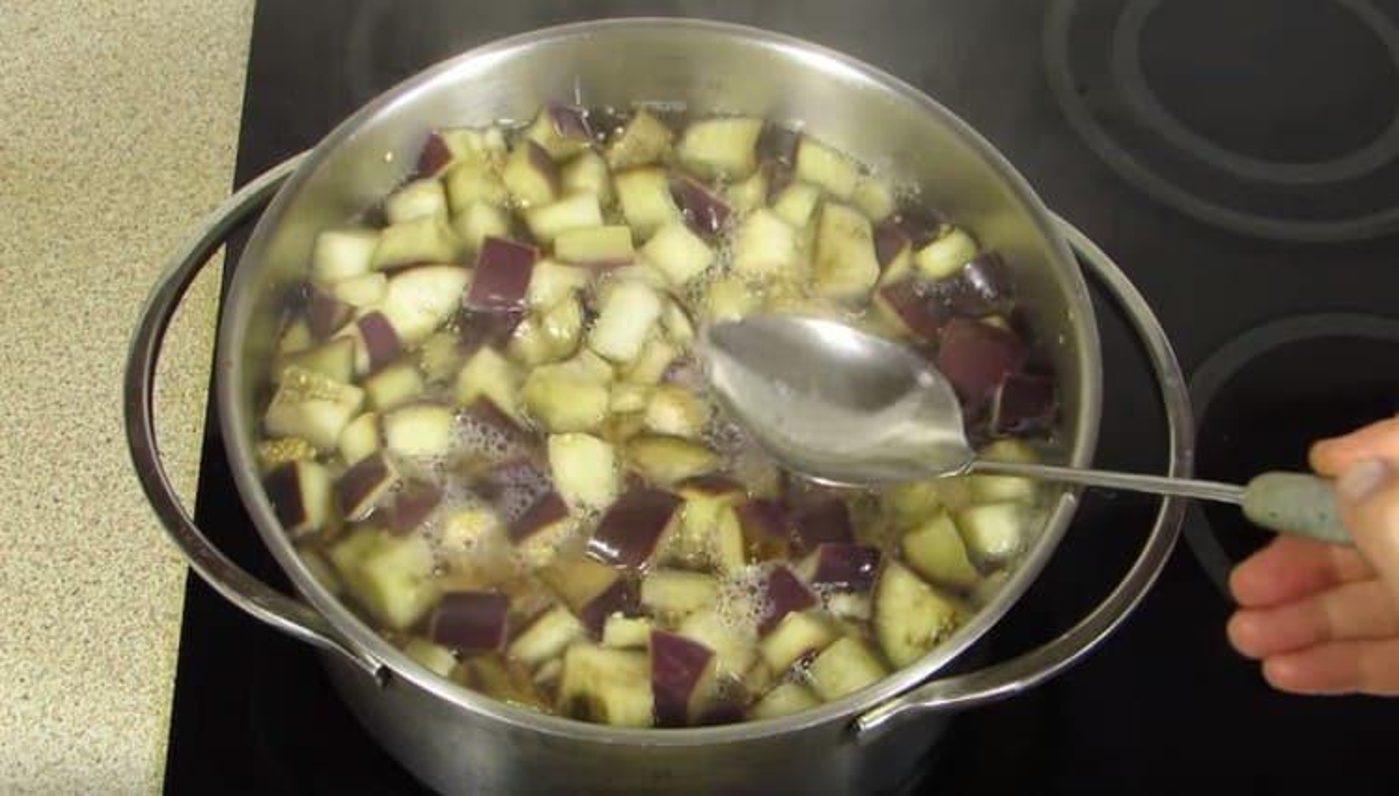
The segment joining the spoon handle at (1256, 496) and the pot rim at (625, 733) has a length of eighteen centimetres.
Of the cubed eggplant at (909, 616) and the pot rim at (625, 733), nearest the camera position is the pot rim.
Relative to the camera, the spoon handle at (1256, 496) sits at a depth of fifty-nine centimetres.
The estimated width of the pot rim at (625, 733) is twenty-four centimetres.
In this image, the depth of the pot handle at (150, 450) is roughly sixty-one centimetres.
